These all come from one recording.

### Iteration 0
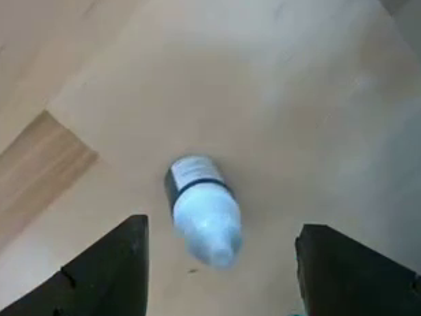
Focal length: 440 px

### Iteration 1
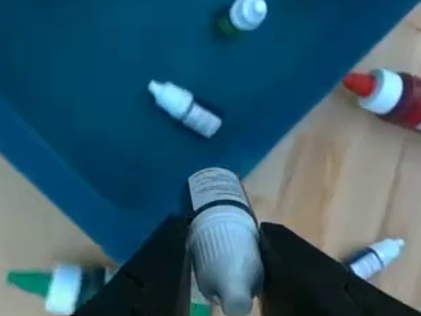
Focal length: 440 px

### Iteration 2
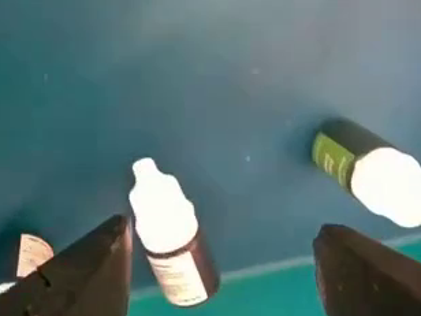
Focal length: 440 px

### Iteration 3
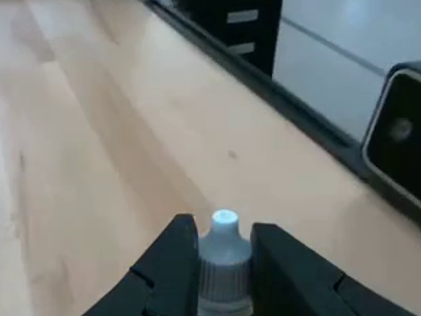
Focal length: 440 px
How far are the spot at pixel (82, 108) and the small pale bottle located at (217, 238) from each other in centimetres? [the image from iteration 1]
roughly 18.6 cm
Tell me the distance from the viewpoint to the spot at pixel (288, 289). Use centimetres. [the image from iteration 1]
roughly 8.5 cm
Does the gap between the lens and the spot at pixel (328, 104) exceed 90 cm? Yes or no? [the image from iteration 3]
yes
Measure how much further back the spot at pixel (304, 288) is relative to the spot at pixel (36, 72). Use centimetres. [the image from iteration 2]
roughly 4.3 cm
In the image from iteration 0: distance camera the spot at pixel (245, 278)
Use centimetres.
roughly 18.1 cm
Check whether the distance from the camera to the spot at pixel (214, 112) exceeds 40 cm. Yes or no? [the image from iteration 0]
no
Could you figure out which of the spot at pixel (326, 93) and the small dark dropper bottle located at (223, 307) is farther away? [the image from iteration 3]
the spot at pixel (326, 93)
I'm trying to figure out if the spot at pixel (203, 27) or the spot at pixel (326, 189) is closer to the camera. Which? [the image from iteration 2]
the spot at pixel (203, 27)
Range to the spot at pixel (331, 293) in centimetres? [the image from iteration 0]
roughly 8.7 cm
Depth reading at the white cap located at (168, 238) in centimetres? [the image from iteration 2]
roughly 12.2 cm
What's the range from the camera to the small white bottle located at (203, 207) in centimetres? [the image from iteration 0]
roughly 12.5 cm
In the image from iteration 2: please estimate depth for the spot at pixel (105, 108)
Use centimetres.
roughly 12.3 cm
